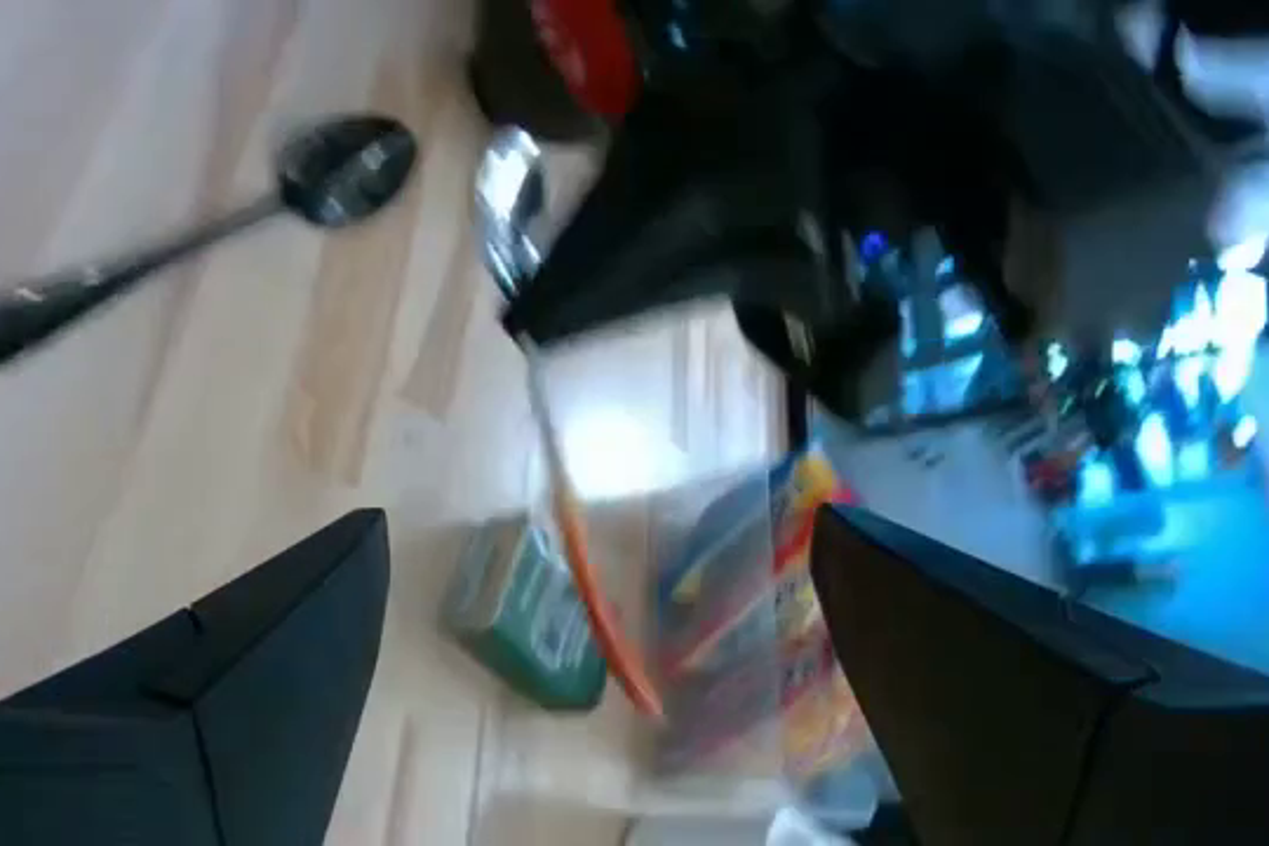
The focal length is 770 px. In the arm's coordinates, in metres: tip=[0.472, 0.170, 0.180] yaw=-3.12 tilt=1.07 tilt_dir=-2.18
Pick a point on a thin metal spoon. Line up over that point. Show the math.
Thin metal spoon: pixel (344, 165)
Where the gripper would land: (120, 662)
Offset right in the image ≈ 0.039 m
Offset up in the image ≈ 0.207 m
Image right, in the arm's axes = (cos(yaw), sin(yaw)) = (cos(-3.12), sin(-3.12)) = (-1.000, -0.022)
Image up, in the arm's axes = (-sin(yaw), cos(yaw)) = (0.022, -1.000)
Move = offset right * image right + offset up * image up = 0.039 * (-1.000, -0.022) + 0.207 * (0.022, -1.000) = (-0.034, -0.208) m
Target = tip + move = (0.472, 0.170) + (-0.034, -0.208) = (0.438, -0.038) m
Length of the move = sqrt((-0.034)^2 + (-0.208)^2) = 0.211 m
Already lined up (within 0.02 m)? 0.211 >= 0.02, so no
